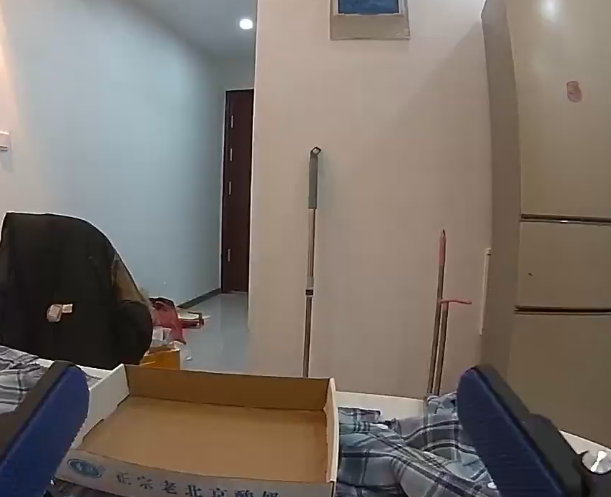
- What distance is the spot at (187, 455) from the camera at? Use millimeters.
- 362 millimeters
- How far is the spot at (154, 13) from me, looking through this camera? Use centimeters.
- 305.0 centimeters
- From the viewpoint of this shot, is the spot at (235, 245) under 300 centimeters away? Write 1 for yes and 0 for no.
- 0
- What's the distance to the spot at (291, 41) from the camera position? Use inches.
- 66.7 inches
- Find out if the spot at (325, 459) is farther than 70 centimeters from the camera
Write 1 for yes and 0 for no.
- 0
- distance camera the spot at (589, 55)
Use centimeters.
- 99.3 centimeters
